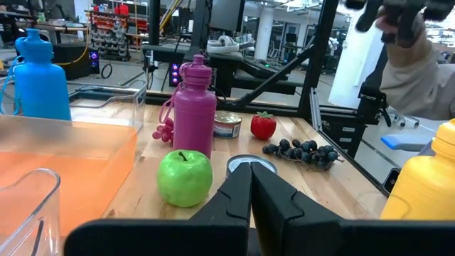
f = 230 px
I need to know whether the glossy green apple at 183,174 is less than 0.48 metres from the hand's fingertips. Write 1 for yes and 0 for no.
1
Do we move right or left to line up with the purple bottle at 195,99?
Left.
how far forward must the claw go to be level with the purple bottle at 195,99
28.0 centimetres.
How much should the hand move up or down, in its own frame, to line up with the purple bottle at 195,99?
2.8 centimetres down.
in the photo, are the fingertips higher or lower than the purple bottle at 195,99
Lower.
